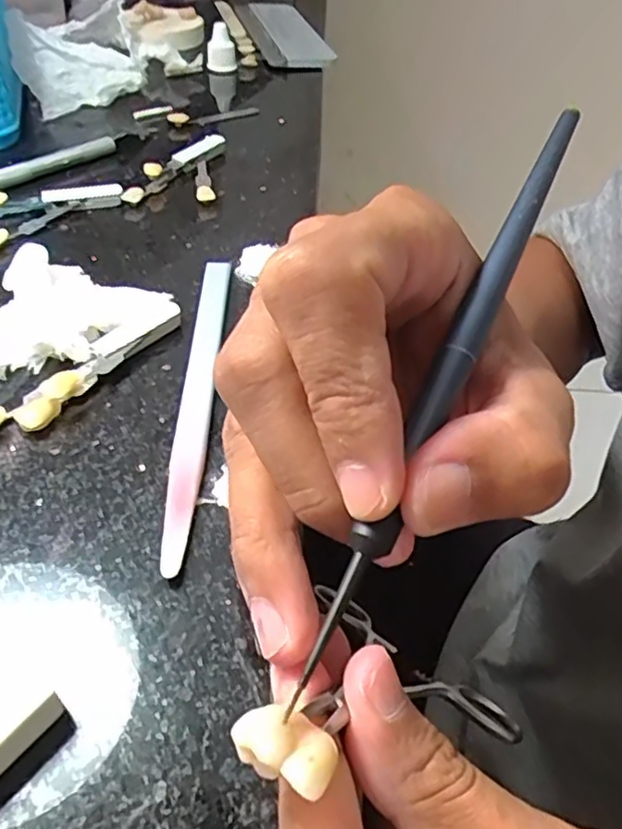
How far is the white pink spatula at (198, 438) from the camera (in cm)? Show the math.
Edge pixels: (219, 263), (166, 580)
Real size ~ 10.2 cm
Size in the image = sqrt((219 - 166)**2 + (580 - 263)**2) = 321 px
Focal length ~ 630 px
Depth = focal length * real size / size in the image = 630 * 10.2 / 321 = 20.0 cm
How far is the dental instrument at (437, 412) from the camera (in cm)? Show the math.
Edge pixels: (579, 111), (283, 720)
Real size ~ 14.3 cm
Size in the image = sqrt((579 - 283)**2 + (720 - 111)**2) = 677 px
Depth = focal length * real size / size in the image = 630 * 14.3 / 677 = 13.3 cm
